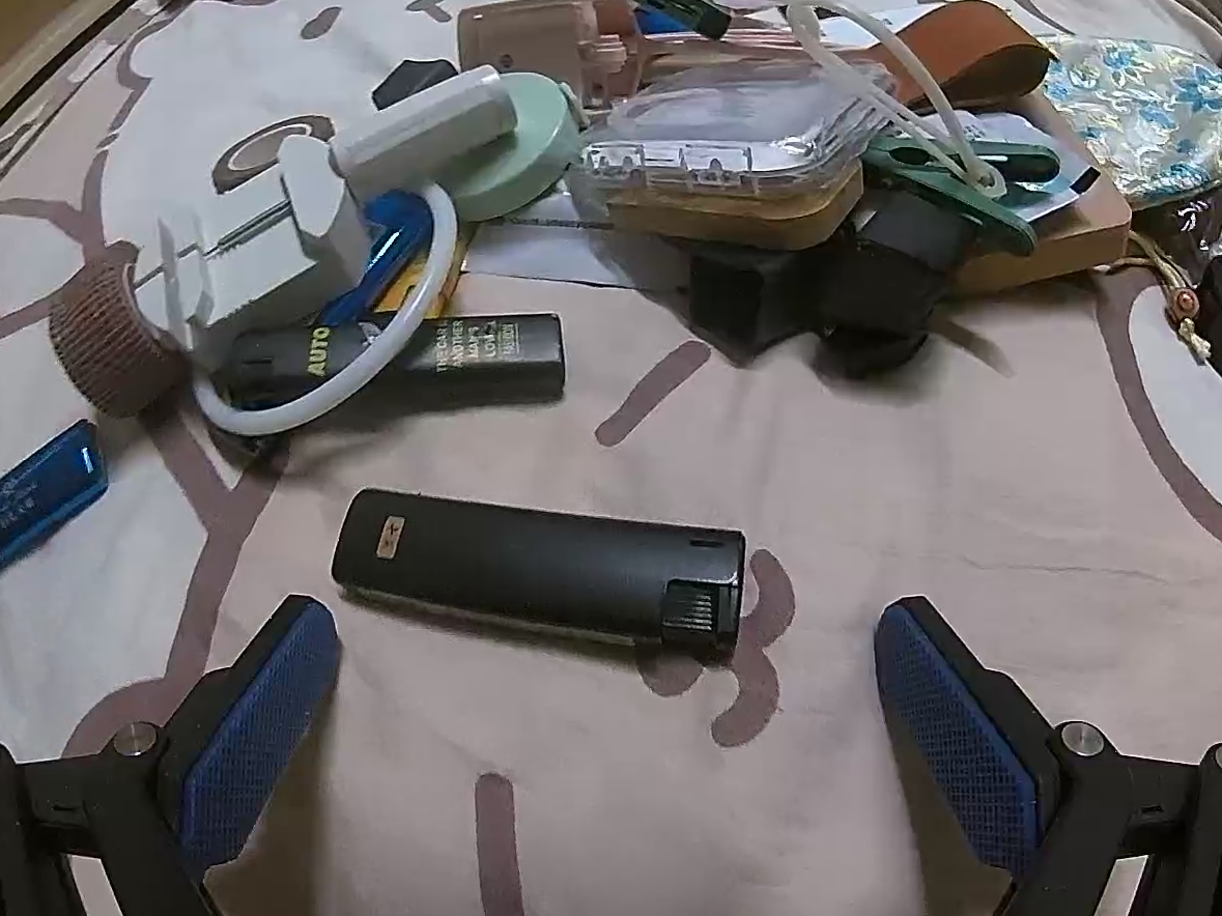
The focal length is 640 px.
**Question:** Width of the black lighter-shaped block please.
**Answer:** around 0.022 m

**Question:** what is distance of the green clip to the camera
**Answer:** around 0.124 m

**Question:** Determine the distance from the black lighter-shaped block seen at (541, 585) to the tan leather strap seen at (966, 49).
**Answer:** around 0.177 m

**Question:** Kindly provide the distance between the green clip seen at (946, 181) and the brown bandage roll seen at (111, 347).
**Answer:** around 0.200 m

